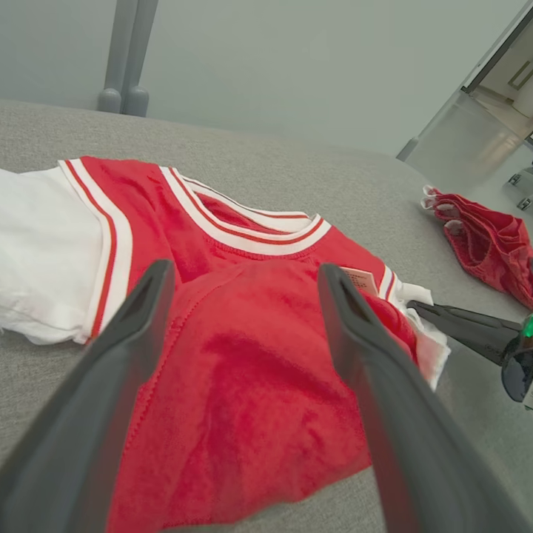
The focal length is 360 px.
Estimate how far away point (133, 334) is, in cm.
7.8
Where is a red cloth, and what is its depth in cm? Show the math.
Pixel: (486, 234)
Endpoints: (472, 274), (508, 214)
Apparent size = √((508 - 472)² + (274 - 214)²) = 70 px
Actual size ≈ 7.3 cm
Distance from the camera = focal length · actual size / apparent size = 360 · 7.3 / 70 = 37.5 cm
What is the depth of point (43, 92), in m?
0.570
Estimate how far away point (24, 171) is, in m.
0.244
